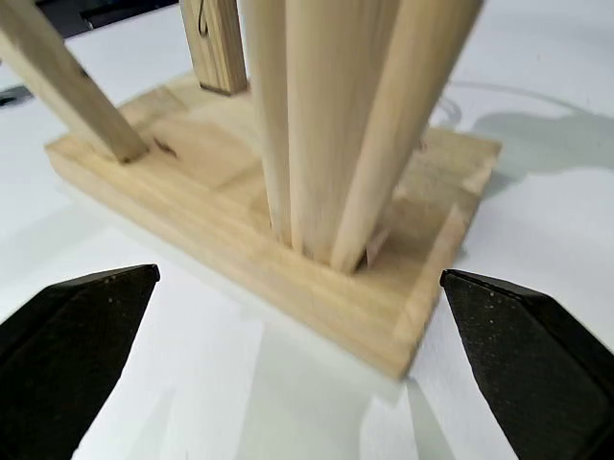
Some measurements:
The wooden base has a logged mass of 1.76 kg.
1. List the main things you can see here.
wooden base, wooden rods, wooden posts, white surface, two black gripper fingers
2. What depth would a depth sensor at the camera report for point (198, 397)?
approx. 0.116 m
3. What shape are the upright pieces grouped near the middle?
long rounded cylinders
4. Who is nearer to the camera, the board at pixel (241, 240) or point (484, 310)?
point (484, 310)
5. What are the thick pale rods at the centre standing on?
a flat wooden base
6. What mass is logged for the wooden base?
The wooden base's logged mass is 1.76 kg.
